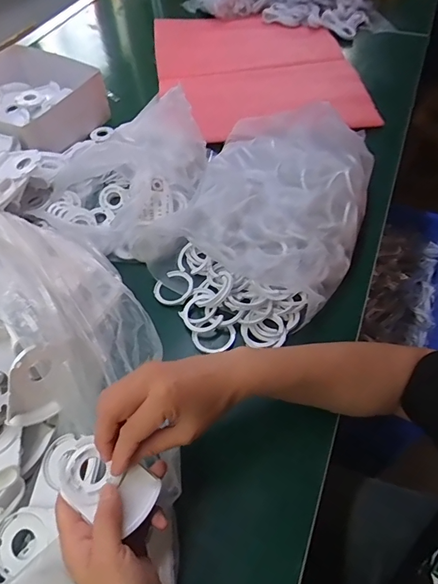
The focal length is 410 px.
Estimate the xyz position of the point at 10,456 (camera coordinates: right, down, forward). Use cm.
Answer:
(-19.4, 15.3, 38.6)

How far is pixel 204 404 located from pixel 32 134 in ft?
1.793

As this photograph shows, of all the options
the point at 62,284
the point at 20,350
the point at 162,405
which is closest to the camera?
the point at 162,405

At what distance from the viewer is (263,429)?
1.441 ft

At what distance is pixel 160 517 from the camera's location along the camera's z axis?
1.096 feet

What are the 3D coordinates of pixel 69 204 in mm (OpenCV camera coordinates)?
(-225, -132, 625)

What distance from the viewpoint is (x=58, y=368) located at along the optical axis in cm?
40.4

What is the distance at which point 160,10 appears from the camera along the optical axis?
1.481 metres

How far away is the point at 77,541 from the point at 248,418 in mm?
202

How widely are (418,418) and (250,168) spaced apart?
0.395 m

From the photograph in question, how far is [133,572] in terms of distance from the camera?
289mm

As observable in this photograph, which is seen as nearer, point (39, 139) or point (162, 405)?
point (162, 405)

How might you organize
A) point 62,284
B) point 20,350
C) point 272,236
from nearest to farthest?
point 20,350, point 62,284, point 272,236

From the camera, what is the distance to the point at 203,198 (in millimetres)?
559

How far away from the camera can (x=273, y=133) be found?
64.9 centimetres

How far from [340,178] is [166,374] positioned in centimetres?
35.8

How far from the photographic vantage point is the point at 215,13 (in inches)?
39.12

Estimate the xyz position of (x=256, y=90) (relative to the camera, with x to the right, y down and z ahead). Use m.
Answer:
(0.077, -0.415, 0.852)

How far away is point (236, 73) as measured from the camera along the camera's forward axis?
2.825 feet

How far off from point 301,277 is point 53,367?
282mm

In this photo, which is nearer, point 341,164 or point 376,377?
point 376,377

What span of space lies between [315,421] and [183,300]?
0.216m

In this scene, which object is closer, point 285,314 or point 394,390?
point 394,390
